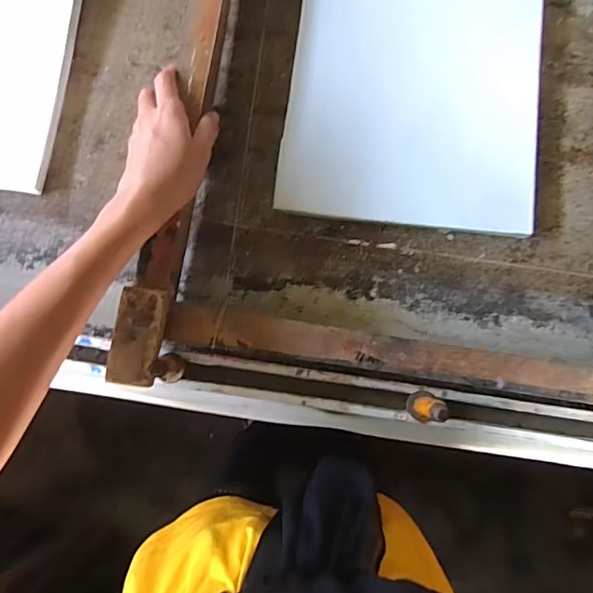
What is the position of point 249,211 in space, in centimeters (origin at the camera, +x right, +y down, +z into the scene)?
(-4.1, -7.5, 41.2)

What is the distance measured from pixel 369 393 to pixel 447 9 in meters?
0.355

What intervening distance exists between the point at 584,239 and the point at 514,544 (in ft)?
3.396

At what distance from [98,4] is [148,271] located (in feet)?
0.894

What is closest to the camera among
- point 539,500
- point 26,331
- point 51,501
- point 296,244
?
point 26,331

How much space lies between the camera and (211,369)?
1.208 feet

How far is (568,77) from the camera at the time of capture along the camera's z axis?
0.447 m

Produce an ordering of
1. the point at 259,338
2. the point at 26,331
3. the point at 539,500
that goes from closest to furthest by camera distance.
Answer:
the point at 26,331, the point at 259,338, the point at 539,500

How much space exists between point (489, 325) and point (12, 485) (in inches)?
52.68

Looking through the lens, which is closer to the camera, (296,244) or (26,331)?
(26,331)

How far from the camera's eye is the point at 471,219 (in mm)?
415

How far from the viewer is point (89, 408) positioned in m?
1.197

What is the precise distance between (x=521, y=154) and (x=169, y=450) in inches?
41.51

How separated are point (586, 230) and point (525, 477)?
90.6 centimetres

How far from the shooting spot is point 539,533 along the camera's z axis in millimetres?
1185

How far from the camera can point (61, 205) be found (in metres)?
0.408

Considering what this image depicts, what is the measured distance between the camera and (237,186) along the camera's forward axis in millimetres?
413

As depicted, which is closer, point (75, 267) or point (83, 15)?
point (75, 267)

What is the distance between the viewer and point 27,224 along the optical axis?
1.325 ft

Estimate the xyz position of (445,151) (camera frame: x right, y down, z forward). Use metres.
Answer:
(0.129, -0.128, 0.419)

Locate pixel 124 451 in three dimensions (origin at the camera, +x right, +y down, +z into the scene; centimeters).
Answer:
(-42.1, 37.2, 118.5)

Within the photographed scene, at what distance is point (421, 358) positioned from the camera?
36.0 centimetres

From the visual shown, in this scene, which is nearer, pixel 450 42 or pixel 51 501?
pixel 450 42
